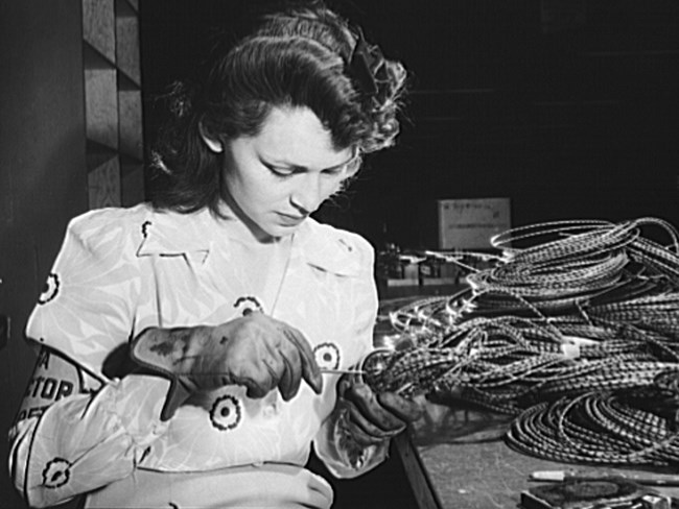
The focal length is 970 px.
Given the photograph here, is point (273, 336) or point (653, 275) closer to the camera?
point (273, 336)

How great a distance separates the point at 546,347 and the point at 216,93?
65cm

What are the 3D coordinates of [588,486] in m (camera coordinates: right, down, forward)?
(0.34, 0.32, 1.32)

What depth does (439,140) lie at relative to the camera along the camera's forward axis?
1.47 m

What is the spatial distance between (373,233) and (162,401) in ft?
1.29

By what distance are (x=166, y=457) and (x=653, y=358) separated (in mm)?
772

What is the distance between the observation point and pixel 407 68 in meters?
1.44

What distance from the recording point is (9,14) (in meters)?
1.33

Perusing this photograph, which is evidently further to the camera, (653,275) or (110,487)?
(653,275)

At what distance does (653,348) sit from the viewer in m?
1.55

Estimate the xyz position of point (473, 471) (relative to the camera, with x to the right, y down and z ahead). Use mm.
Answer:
(197, 319, 1424)

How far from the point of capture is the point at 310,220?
1412 millimetres

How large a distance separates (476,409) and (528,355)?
4.8 inches

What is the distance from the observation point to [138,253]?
136 centimetres

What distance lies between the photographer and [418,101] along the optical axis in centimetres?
145

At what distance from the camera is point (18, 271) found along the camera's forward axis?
1.35 meters

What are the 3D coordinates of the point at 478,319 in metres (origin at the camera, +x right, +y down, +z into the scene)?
(0.22, 0.10, 1.52)

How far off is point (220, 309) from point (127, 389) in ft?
0.55

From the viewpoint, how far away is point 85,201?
4.52 ft

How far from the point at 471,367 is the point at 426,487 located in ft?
0.66
